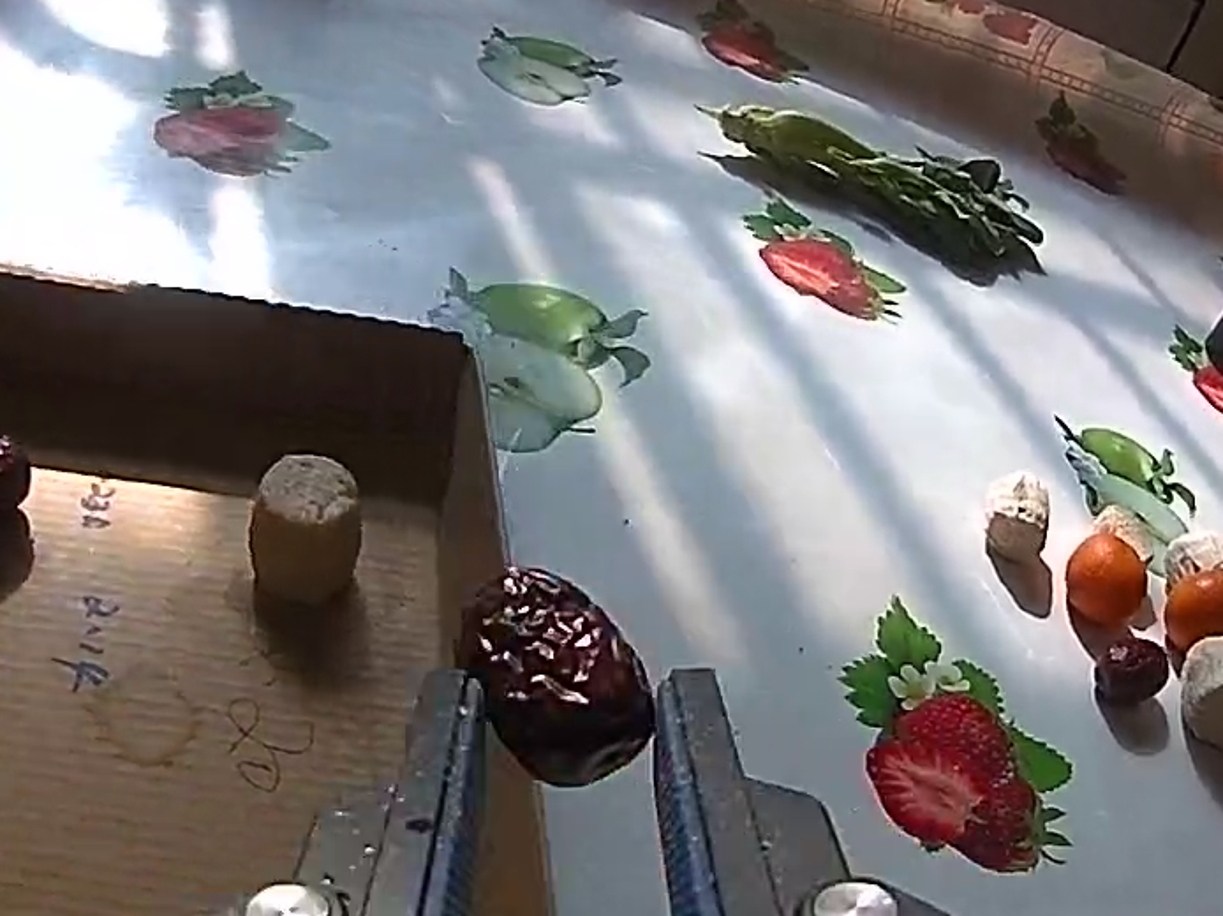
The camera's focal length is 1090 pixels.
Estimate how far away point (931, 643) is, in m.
0.320
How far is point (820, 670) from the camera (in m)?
0.301
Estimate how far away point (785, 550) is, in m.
0.334
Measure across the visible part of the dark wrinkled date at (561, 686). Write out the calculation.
Real size ≈ 2.7 cm
Edge pixels: (488, 585), (620, 768)
Apparent size = sqrt((620 - 488)^2 + (768 - 585)^2) = 226 px
